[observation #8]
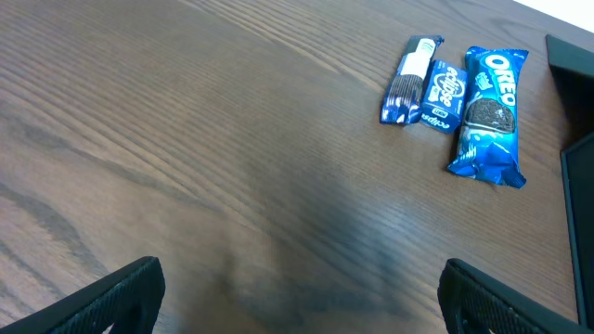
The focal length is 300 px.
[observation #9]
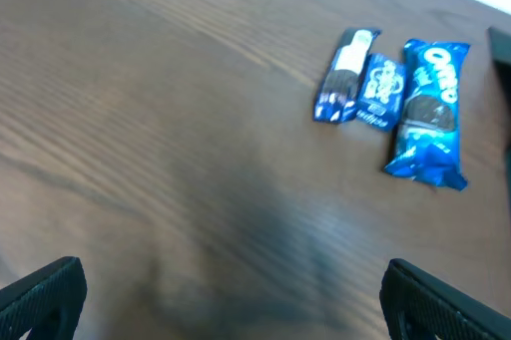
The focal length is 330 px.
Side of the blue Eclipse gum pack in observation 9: right.
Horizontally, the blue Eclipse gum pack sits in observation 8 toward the right.
